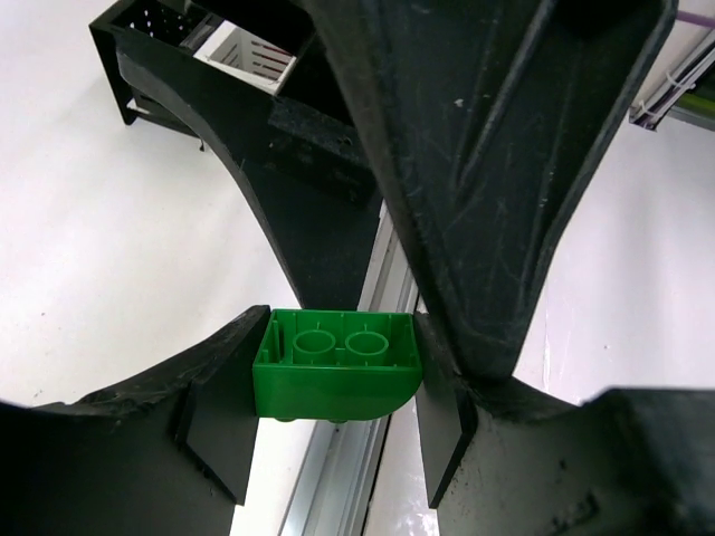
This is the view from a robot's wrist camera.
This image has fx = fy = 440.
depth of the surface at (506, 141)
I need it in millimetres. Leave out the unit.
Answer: 79
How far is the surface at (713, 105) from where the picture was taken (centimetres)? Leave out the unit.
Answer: 75.1
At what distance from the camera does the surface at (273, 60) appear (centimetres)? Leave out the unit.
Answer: 50.4
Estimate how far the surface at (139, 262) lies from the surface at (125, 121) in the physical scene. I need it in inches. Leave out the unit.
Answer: 8.0
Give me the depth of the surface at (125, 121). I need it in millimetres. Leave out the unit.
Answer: 538
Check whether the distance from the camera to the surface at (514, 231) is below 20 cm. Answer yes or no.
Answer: yes
